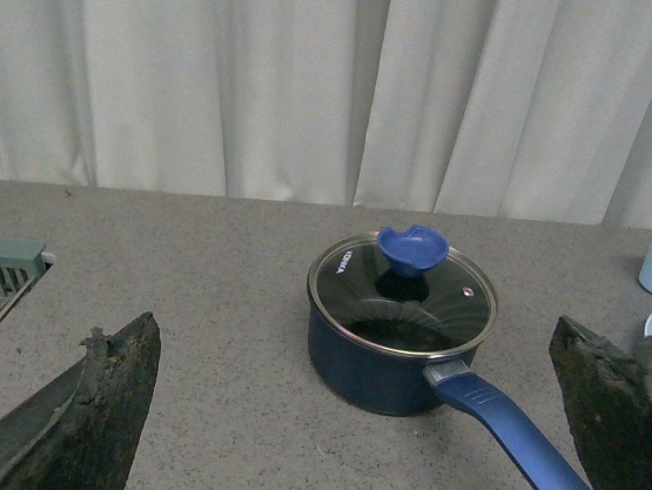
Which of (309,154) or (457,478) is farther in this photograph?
(309,154)

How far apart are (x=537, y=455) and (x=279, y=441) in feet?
0.655

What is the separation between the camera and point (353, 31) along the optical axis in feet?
1.914

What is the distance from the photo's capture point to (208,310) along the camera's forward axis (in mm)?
511

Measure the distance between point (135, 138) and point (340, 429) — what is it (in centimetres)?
51.1

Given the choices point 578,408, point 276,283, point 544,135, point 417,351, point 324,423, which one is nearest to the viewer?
point 578,408

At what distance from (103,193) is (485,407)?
2.054ft

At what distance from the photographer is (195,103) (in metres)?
0.645

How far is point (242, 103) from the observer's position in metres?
0.658

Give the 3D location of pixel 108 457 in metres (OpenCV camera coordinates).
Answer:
(-0.037, 0.036, 0.077)

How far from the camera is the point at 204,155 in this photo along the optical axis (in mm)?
689

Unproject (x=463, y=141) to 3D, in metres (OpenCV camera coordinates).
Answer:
(0.191, -0.144, 0.658)

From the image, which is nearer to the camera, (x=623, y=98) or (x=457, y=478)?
(x=457, y=478)

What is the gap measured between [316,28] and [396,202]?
280mm

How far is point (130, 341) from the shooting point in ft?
0.275

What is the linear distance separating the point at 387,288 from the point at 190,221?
1.139 feet

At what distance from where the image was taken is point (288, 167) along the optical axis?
0.704 metres

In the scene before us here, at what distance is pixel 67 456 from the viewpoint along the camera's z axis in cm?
6.6

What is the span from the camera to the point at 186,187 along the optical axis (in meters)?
0.720

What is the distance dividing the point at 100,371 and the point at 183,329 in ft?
1.404

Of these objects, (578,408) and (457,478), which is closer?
(578,408)

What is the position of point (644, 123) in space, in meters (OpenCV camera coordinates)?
(0.452, -0.172, 0.677)

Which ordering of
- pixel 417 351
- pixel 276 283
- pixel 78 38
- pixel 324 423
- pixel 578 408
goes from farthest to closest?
pixel 78 38, pixel 276 283, pixel 324 423, pixel 417 351, pixel 578 408
